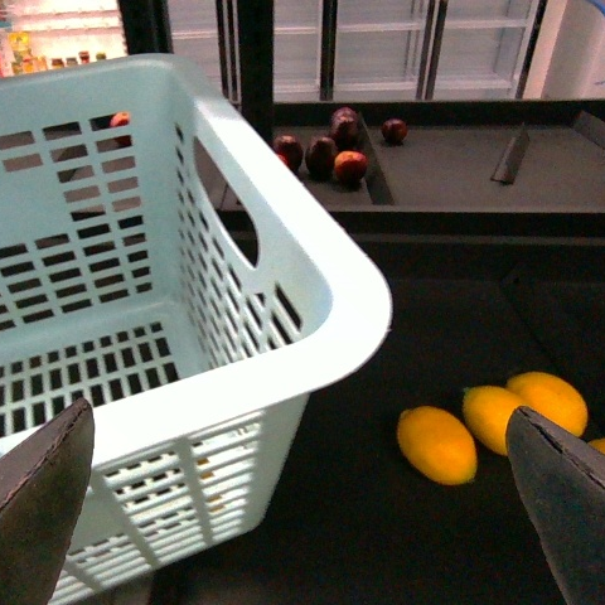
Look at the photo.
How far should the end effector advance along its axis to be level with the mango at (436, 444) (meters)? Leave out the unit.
0.267

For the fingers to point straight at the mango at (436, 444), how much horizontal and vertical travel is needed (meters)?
right: 0.158 / down: 0.275

